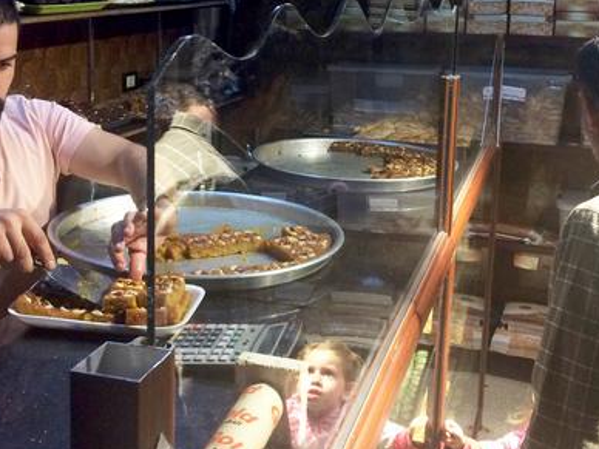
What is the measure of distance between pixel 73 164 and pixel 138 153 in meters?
0.23

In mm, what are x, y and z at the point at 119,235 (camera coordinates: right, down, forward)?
(-242, 14, 1233)

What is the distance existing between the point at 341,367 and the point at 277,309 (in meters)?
0.13

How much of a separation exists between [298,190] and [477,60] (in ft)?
3.51

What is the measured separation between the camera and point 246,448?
85 centimetres

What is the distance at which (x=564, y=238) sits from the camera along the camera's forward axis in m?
1.67

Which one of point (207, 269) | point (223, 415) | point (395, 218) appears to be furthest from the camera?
point (395, 218)

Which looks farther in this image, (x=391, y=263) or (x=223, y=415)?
(x=391, y=263)

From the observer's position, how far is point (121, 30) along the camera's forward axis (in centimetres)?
403

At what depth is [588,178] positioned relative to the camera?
398 centimetres

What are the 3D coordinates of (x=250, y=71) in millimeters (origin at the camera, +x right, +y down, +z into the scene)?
(-68, -215, 1289)

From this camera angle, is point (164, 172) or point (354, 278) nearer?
point (164, 172)

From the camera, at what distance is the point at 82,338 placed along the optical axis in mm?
1239

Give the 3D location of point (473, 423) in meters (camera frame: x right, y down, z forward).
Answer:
(0.54, 0.62, 2.88)

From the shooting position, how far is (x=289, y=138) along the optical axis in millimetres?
1757

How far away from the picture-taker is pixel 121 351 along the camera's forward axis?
55 cm

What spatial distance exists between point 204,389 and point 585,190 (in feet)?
10.7

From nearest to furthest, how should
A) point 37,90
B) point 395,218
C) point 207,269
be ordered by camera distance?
point 207,269 → point 395,218 → point 37,90

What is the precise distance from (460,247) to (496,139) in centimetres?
81

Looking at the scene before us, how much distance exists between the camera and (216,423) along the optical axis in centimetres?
91

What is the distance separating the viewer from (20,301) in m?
1.23

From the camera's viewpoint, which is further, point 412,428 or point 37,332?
point 412,428

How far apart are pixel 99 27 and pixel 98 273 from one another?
2.83m
